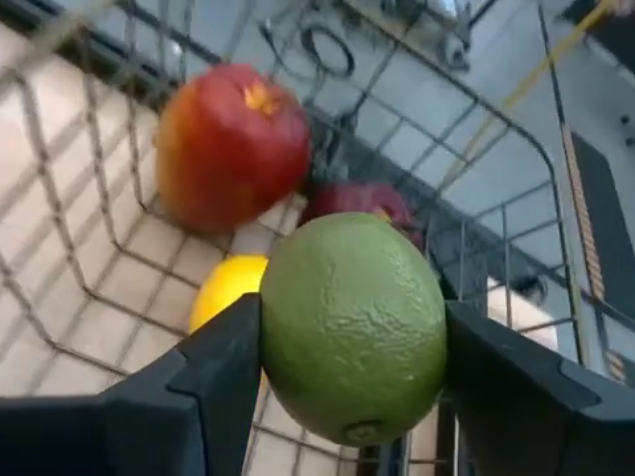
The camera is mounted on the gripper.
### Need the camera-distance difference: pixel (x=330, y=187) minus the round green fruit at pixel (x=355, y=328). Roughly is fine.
14 centimetres

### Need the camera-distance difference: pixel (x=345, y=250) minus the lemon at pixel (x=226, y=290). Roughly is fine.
-9 centimetres

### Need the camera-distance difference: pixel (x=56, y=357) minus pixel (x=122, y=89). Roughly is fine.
-8 centimetres

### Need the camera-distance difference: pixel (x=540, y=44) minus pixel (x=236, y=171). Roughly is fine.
339 centimetres

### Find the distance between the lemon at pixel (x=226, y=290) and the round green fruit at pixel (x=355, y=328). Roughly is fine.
11 centimetres

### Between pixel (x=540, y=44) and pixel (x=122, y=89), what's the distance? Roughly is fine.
417 centimetres

